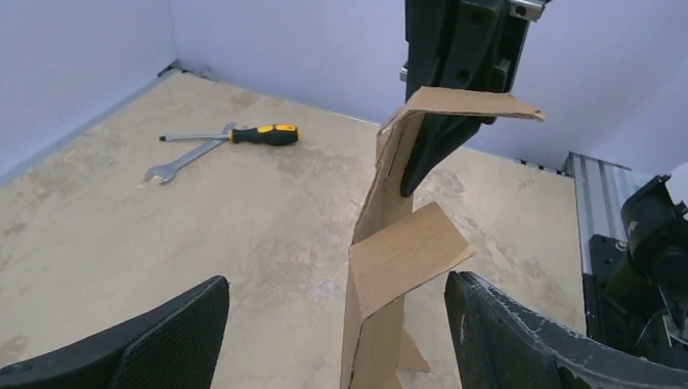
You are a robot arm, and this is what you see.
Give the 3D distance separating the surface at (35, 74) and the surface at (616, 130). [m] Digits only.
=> 0.837
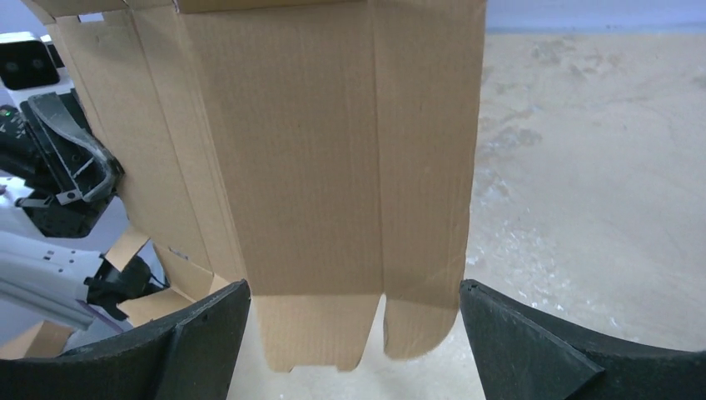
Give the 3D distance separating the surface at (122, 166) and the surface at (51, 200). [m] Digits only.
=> 0.203
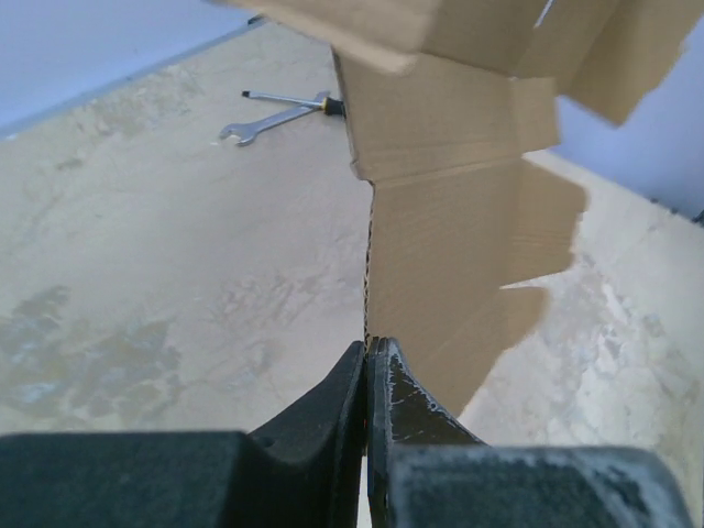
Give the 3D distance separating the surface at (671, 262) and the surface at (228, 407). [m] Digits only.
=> 0.507
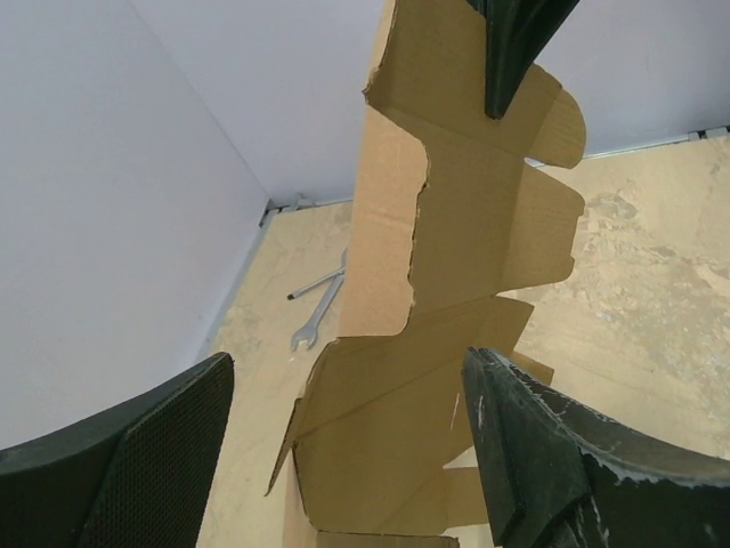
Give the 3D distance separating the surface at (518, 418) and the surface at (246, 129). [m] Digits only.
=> 0.767
